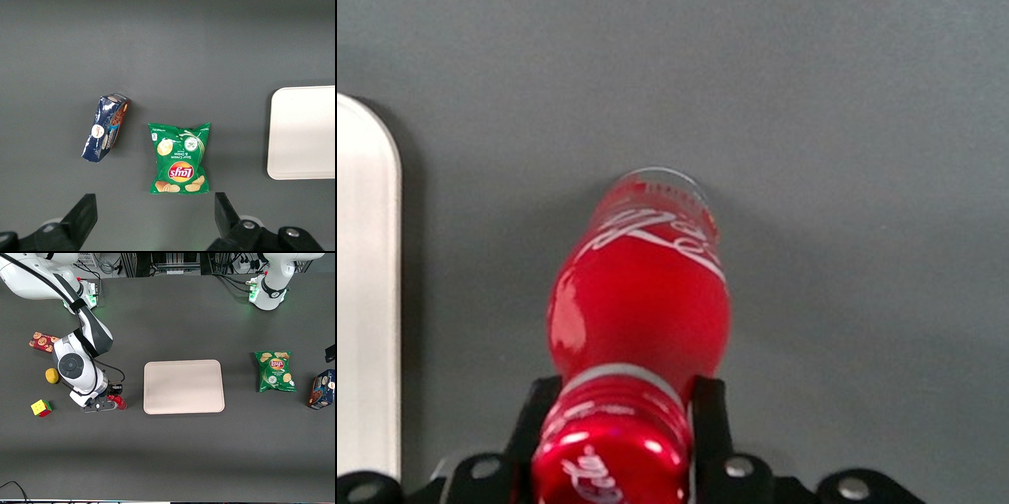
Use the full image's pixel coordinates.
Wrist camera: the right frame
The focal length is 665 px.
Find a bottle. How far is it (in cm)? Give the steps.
Location: (641, 300)
Edges: (549, 356), (714, 371)
Span in pixels = √((714 − 549)² + (371 − 356)²) = 166 px
Physical span ≈ 4.3 cm
Depth = focal length × physical span ÷ span in pixels = 665 × 4.3 ÷ 166 = 17.2 cm
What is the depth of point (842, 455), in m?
0.305
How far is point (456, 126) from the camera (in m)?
0.281
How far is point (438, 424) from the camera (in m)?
0.305
